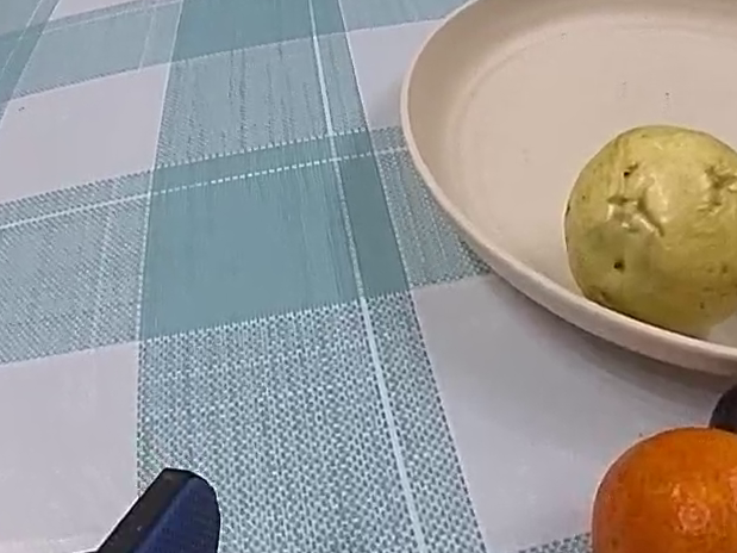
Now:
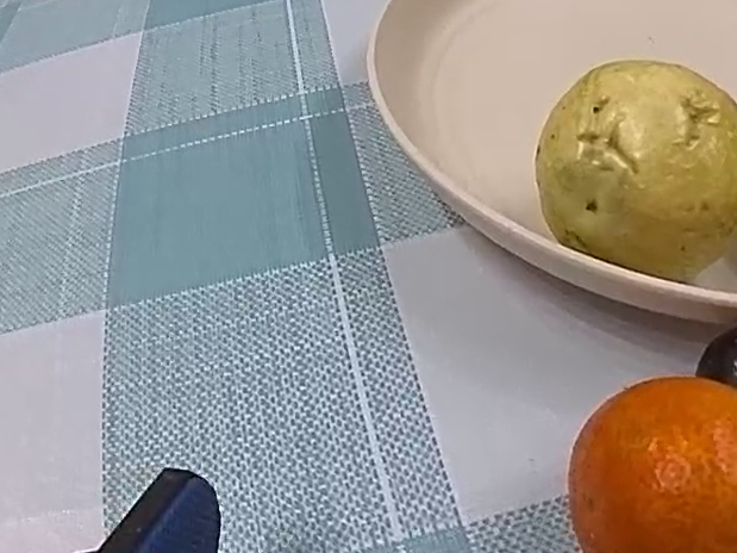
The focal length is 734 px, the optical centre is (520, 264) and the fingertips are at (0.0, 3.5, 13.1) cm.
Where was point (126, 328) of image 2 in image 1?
[160, 360]
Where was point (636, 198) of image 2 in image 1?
[661, 259]
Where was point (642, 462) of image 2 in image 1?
[665, 506]
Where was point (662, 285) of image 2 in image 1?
[680, 340]
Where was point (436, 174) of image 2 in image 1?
[463, 221]
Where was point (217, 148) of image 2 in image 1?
[247, 186]
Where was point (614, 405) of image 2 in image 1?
[637, 453]
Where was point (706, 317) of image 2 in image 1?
[720, 370]
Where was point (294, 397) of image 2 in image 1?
[327, 434]
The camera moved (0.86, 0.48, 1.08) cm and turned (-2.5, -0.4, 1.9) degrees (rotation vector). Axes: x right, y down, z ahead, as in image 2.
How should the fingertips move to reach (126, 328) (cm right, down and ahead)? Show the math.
Match in image 1: (160, 360)
Lens distortion: too large to triangulate
Depth by eye ≈ 18.7 cm
Right of the camera ≈ -11.2 cm
Down from the camera ≈ 1.8 cm
Offset = (right, down, depth) - fingertips = (-11.2, 1.8, 18.7) - (0.0, 3.5, 13.1) = (-11.2, -1.7, 5.6) cm
Would the fingertips close on that exact spot? no
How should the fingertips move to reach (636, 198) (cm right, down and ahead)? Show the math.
Match in image 1: (661, 259)
Lens distortion: small
Without the rotation = (661, 259) rotated by (2.5, 0.4, -1.9) degrees = (666, 222)
Disparity in x = 666 - 636 = 30 px
Pixels from centre = 666 - 520 = 146 px
Depth = (focal length · move right - pixels from centre · move ahead) / disparity = (734 · 0.86 - 146 · 1.08) / 30 = (631.24 - 157.68) / 30 = 473.56 / 30 = 15.8 cm
Right of the camera = (x - centre x) · depth / focal length = (636 - 520) · 15.8 / 734 = 2.5 cm
Down from the camera = (y - centre y) · depth / focal length = (198 - 264) · 15.8 / 734 = -1.4 cm
Offset = (right, down, depth) - fingertips = (2.5, -1.4, 15.8) - (0.0, 3.5, 13.1) = (2.5, -4.9, 2.7) cm
Would the fingertips close on that exact spot? no
